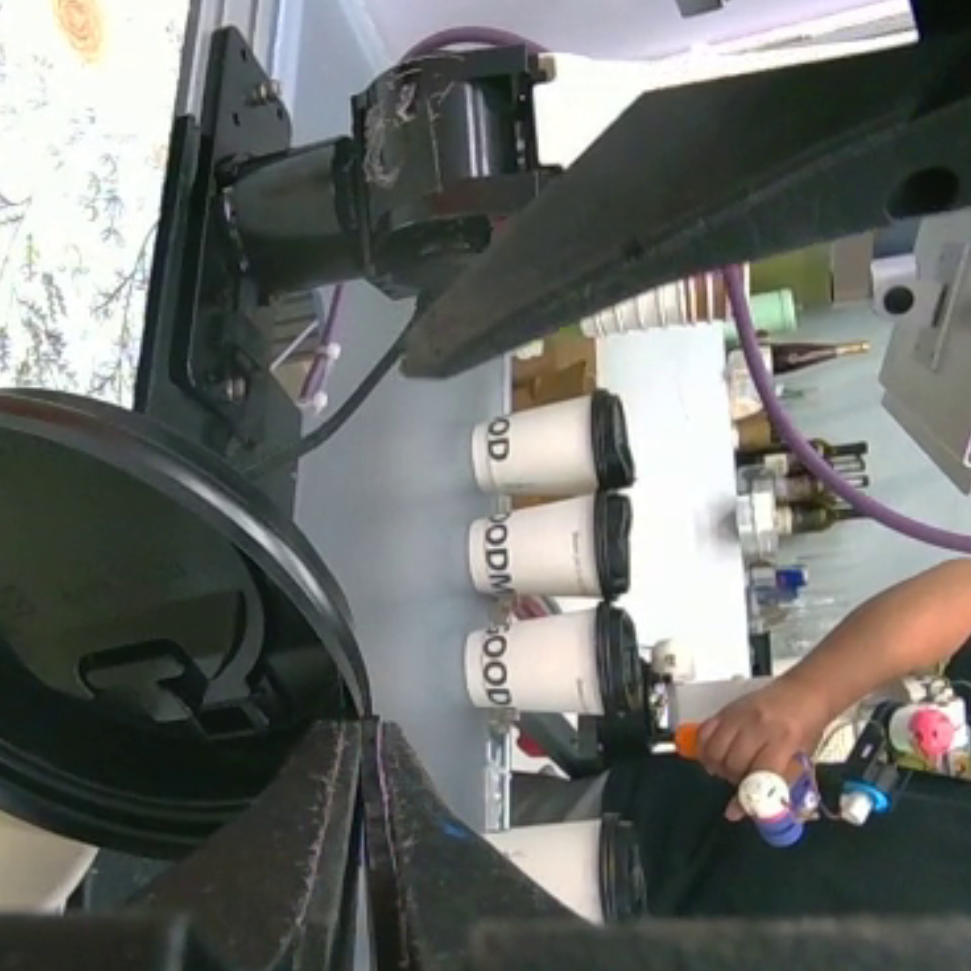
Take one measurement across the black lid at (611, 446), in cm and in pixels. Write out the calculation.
Physical size ≈ 8.0 cm
Edges: (606, 390), (616, 490)
Size in the image = √((616 - 606)² + (490 - 390)²) = 100 px
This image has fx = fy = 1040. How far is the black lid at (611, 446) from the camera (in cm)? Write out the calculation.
Distance from the camera = focal length · physical size / size in the image = 1040 · 8.0 / 100 = 83.2 cm
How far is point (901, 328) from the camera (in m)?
1.012
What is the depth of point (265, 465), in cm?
49.4
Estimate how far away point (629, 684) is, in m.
0.783
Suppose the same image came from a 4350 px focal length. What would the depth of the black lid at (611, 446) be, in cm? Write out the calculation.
Distance from the camera = focal length · physical size / size in the image = 4350 · 8.0 / 100 = 348.0 cm
